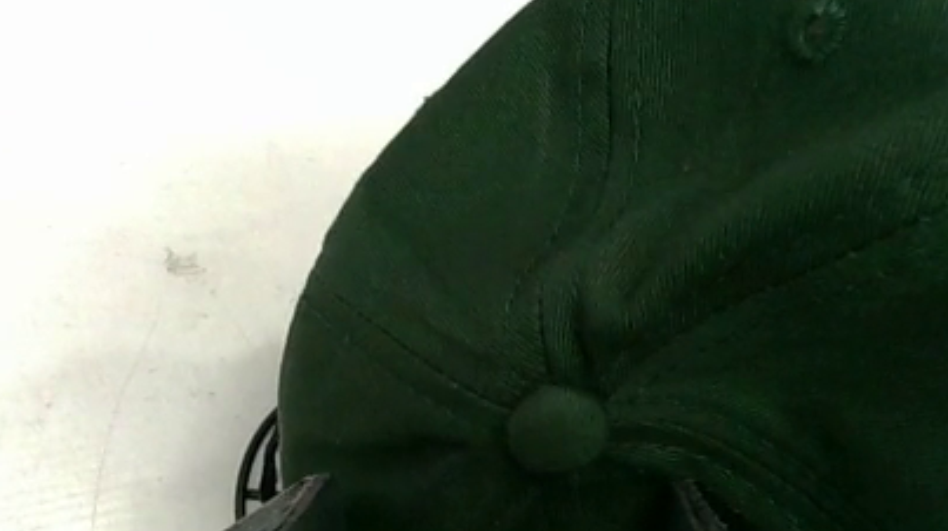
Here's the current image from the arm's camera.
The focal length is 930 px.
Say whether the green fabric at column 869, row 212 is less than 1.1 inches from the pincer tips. no
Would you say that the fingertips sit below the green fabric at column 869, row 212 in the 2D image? yes
